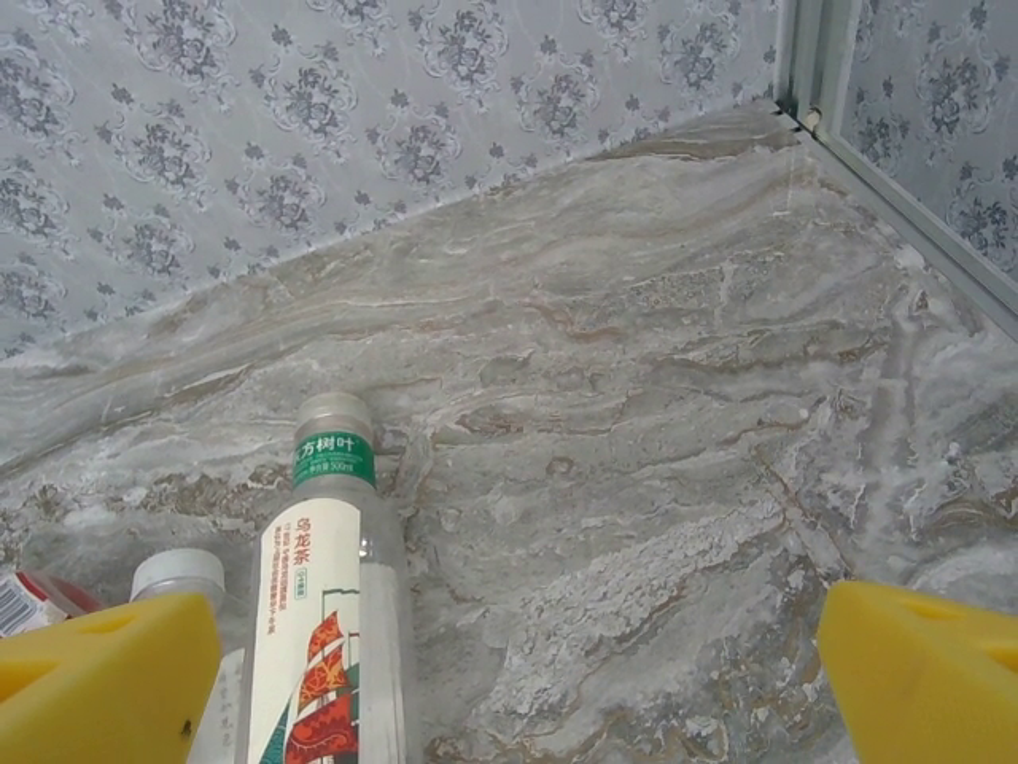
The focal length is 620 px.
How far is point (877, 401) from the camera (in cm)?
30.0
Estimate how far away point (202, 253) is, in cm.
51.4
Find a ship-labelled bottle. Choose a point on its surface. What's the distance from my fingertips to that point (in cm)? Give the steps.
Where the fingertips would meet: at (518, 618), depth ≈ 9.3 cm
Ship-labelled bottle: at (330, 653), depth ≈ 22.3 cm
Forward = object depth - fingertip depth = 22.3 - 9.3 = 13.0 cm
Right of the fingertips ≈ -6.6 cm
Down from the fingertips ≈ 6.2 cm
Straight-line distance = √(forward² + right² + down²) = √(13.0² + (-6.6)² + 6.2²) = 15.8 cm
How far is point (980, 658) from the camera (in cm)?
6.6
